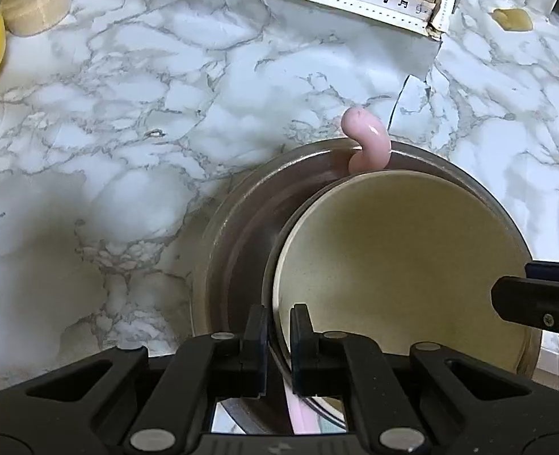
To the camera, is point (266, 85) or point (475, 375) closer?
point (475, 375)

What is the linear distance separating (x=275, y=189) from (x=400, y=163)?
75mm

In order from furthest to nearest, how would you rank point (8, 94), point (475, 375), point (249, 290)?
point (8, 94) → point (249, 290) → point (475, 375)

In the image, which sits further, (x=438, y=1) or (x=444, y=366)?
(x=438, y=1)

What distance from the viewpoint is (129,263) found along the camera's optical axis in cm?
26.8

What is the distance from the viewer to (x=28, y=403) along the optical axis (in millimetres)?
64

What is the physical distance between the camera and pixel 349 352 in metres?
0.097

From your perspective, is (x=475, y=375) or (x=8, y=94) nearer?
(x=475, y=375)

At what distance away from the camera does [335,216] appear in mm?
184

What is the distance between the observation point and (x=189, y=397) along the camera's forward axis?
7.4 centimetres

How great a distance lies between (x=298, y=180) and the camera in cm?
24.5

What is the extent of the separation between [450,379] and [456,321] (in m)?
0.119

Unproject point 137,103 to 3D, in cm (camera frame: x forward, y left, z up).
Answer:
(33.4, 12.0, 10.4)

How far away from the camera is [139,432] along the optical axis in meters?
0.062

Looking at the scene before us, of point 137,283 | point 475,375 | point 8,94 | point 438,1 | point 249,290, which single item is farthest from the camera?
point 8,94

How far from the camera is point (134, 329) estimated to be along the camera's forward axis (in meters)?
0.248

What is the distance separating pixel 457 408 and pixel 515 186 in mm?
301

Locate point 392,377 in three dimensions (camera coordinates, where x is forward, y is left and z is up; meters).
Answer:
(0.081, -0.023, -0.031)

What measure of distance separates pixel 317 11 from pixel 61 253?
0.287 metres

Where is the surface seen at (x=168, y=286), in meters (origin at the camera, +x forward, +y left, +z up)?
(0.262, 0.070, -0.038)

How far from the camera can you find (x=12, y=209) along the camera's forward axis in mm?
282

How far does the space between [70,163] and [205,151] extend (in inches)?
4.30

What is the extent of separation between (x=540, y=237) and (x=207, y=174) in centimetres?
26.2
